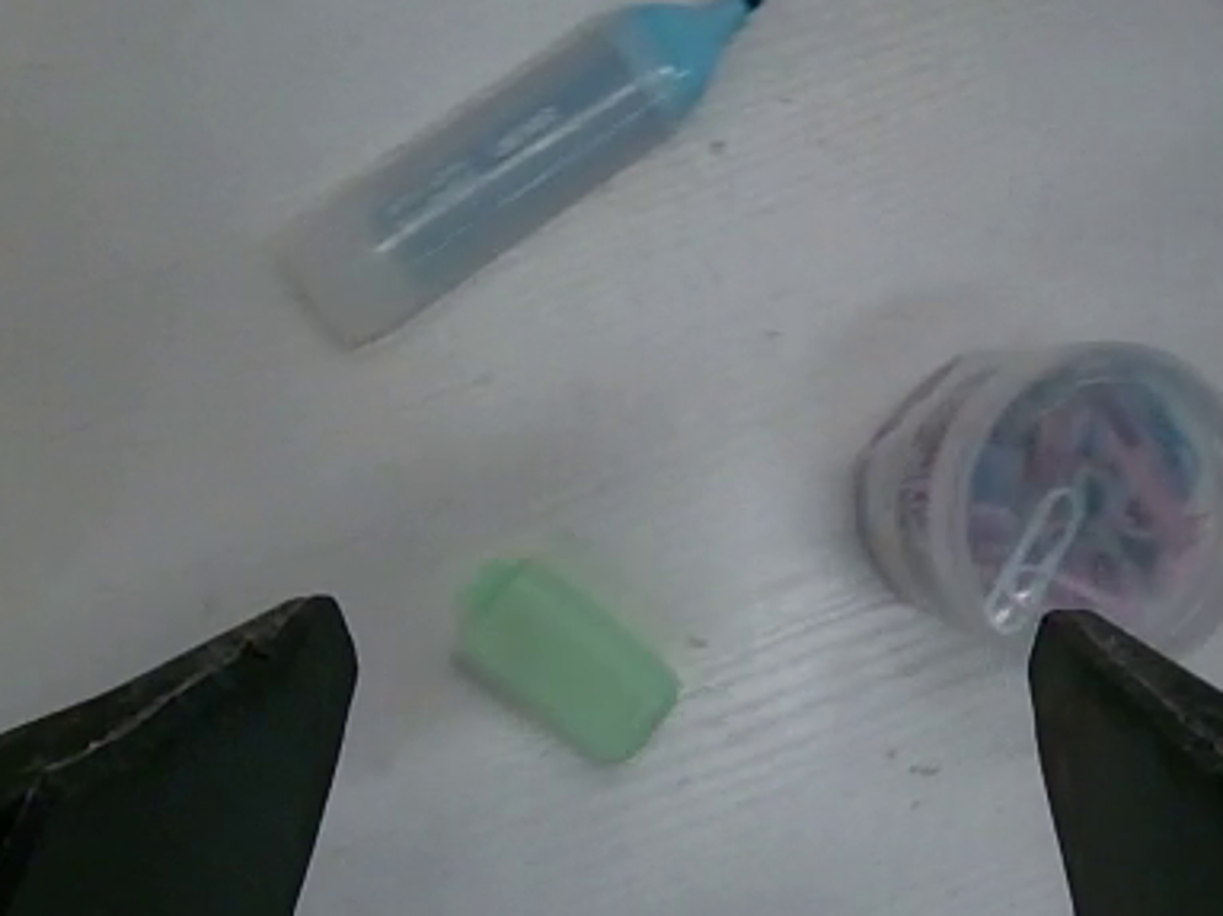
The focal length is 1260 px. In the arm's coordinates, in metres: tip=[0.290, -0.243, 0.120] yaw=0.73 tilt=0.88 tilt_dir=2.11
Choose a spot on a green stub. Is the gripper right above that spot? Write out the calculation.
Green stub: pixel (538, 639)
Going straight down, the gripper lands at: (593, 566)
Error right in the picture ~ -0.013 m
Error up in the picture ~ -0.013 m
Picture right, in the arm's axes = (cos(yaw), sin(yaw)) = (cos(0.73), sin(0.73)) = (0.745, 0.667)
Picture up, in the arm's axes = (-sin(yaw), cos(yaw)) = (-0.667, 0.745)
Move = error right * picture right + error up * picture up = -0.013 * (0.745, 0.667) + (-0.013) * (-0.667, 0.745) = (-0.001, -0.018) m
Target = tip + move = (0.290, -0.243) + (-0.001, -0.018) = (0.289, -0.261) m
Length of the move = sqrt((-0.001)**2 + (-0.018)**2) = 0.018 m
Lined up (within 0.02 m)? 0.018 < 0.02, so yes
